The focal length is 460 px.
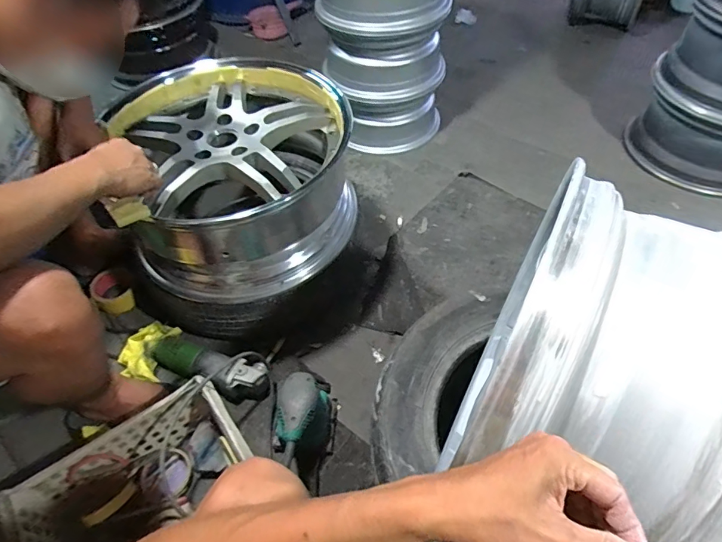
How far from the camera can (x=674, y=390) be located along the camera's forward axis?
369 millimetres

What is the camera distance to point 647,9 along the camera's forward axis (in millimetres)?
1763

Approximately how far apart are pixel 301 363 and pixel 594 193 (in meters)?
0.650

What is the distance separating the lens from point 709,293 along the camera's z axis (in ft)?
1.301

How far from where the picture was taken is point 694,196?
1.173m

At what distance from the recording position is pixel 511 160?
52.67 inches

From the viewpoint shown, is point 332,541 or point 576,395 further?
point 576,395

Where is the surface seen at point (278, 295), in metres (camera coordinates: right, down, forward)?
(-0.160, 0.047, 0.879)

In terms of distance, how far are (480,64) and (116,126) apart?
4.433ft

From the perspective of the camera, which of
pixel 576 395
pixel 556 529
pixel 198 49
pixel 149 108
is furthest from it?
pixel 198 49

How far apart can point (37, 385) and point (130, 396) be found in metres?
0.250

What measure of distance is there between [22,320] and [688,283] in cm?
66.5

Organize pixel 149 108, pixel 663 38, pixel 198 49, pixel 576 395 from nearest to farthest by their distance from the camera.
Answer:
pixel 576 395
pixel 149 108
pixel 663 38
pixel 198 49

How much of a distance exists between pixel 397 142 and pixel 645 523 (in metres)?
1.177

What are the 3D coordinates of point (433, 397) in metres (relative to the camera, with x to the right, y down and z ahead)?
(0.119, 0.208, 0.749)

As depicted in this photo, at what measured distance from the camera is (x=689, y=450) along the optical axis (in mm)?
362

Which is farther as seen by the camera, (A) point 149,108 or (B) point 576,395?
(A) point 149,108

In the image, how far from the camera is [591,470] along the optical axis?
11.55 inches

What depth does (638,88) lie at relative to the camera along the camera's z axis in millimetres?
1474

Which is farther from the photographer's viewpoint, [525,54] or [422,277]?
[525,54]

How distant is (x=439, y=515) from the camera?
0.282 m

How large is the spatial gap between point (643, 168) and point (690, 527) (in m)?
1.154

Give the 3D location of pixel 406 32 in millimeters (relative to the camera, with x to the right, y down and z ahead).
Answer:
(120, -625, 1193)
